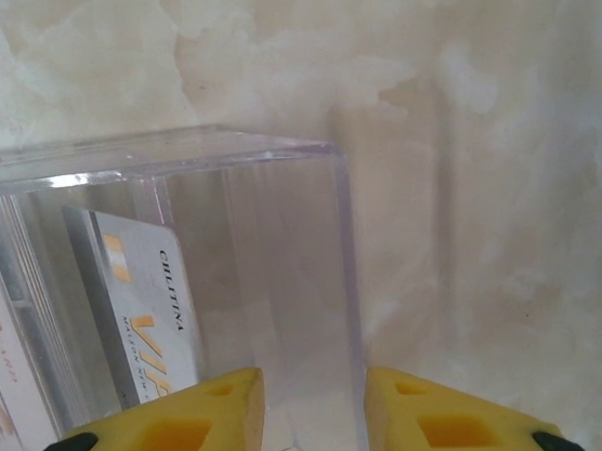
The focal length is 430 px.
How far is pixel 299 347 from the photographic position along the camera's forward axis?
0.522 ft

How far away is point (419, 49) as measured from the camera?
13.5 cm

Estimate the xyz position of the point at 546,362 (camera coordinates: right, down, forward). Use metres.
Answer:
(0.106, 0.060, 0.180)

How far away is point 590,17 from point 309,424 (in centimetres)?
18.0

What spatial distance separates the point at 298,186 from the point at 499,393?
0.128 meters

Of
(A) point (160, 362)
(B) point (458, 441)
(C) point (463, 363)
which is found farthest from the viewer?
(C) point (463, 363)

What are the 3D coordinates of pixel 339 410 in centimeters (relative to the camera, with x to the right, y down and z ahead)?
(1.5, 7.5, 17.0)

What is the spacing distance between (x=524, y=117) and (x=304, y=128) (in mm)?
78

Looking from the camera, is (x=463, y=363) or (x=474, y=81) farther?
(x=463, y=363)

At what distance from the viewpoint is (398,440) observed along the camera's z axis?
0.062 metres

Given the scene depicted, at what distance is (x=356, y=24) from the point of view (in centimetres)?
13.0

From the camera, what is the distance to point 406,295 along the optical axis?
0.160 metres

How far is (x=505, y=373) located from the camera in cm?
17.8

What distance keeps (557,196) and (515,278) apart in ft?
0.115

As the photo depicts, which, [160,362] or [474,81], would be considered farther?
[474,81]

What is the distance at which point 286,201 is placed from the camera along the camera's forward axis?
0.468 feet

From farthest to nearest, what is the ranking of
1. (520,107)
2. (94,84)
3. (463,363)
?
(463,363)
(520,107)
(94,84)

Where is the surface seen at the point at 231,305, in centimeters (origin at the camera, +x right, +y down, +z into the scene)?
(-2.4, 2.8, 15.0)

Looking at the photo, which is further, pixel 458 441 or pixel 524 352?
pixel 524 352

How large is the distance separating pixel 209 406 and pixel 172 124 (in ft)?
0.287

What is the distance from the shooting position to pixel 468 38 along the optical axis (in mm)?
136

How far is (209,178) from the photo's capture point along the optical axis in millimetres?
137

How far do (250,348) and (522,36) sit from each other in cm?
14.3
